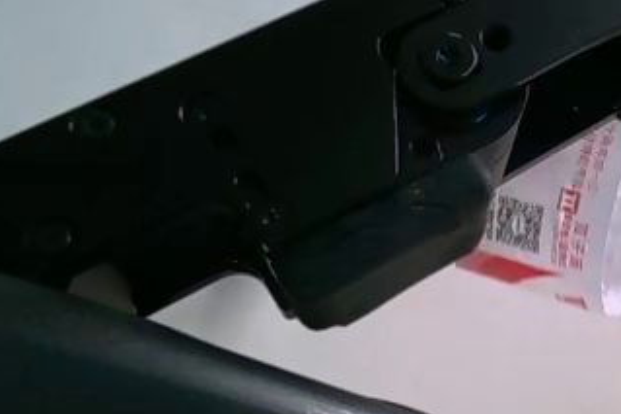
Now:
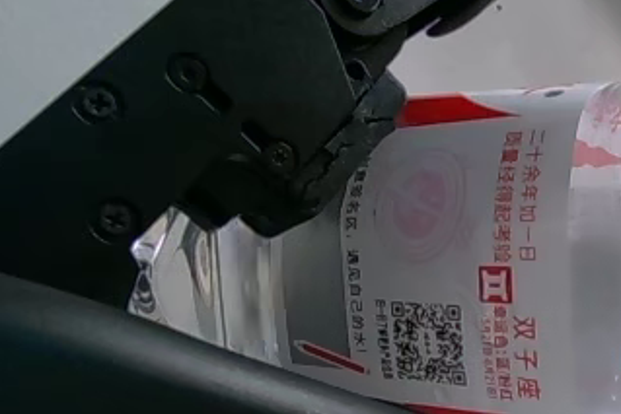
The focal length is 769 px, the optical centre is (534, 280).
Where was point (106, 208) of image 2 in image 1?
on the gripper
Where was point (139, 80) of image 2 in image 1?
on the gripper
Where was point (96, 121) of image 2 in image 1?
on the gripper
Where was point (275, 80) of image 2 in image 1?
moved
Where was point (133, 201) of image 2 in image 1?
on the gripper
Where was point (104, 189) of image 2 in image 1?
on the gripper
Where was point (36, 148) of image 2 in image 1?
on the gripper
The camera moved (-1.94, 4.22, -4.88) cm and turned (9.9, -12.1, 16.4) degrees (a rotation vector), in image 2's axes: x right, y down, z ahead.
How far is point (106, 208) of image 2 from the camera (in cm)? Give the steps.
Same point in image 1: it moves with the camera, so can't triangulate
Estimated depth: about 6.9 cm
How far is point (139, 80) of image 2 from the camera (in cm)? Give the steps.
Same point in image 1: it moves with the camera, so can't triangulate
Estimated depth: about 7.1 cm
